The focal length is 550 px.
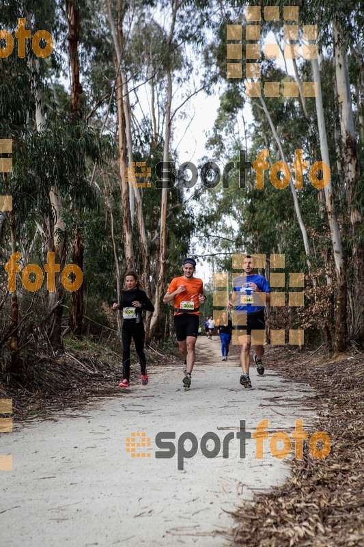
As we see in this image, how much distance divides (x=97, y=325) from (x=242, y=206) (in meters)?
14.5

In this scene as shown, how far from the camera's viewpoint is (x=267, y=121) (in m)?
23.9

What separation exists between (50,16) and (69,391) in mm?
10668

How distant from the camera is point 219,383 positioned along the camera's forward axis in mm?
8477

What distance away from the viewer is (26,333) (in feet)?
26.1

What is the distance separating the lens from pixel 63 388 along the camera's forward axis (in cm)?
776

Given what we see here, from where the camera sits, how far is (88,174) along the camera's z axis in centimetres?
2050

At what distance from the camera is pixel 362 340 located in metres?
11.3

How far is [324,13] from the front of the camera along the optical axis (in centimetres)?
928

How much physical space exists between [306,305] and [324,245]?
363 cm

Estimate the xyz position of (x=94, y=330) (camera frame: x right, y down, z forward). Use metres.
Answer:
(-2.78, 1.81, 17.44)

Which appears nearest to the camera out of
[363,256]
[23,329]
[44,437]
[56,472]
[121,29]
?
[56,472]

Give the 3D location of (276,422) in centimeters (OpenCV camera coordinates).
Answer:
(84, 132, 486)

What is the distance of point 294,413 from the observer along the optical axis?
5395 mm

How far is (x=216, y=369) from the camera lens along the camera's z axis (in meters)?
12.4

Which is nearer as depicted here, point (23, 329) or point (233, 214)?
point (23, 329)

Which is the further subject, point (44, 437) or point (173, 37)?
point (173, 37)

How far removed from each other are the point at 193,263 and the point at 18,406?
328 centimetres

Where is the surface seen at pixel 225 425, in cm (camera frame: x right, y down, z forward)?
(37, 131, 472)

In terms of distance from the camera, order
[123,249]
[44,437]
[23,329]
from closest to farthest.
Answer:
[44,437]
[23,329]
[123,249]

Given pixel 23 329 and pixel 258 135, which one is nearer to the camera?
pixel 23 329

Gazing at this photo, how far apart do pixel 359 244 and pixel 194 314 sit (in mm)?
4729

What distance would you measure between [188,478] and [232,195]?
27.8 m
